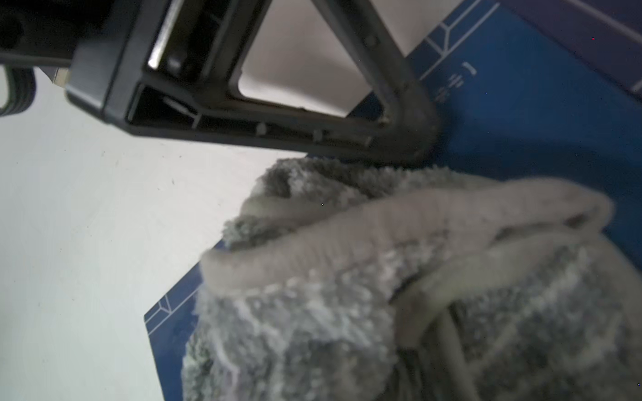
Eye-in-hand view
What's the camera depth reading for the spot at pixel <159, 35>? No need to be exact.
7 cm
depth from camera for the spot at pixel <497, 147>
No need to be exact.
9 cm
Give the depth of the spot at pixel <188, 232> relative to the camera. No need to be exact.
15 cm
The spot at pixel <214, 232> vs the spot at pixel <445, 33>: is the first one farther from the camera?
yes
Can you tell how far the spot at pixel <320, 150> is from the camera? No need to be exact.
9 cm
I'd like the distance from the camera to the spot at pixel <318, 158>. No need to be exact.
9 cm
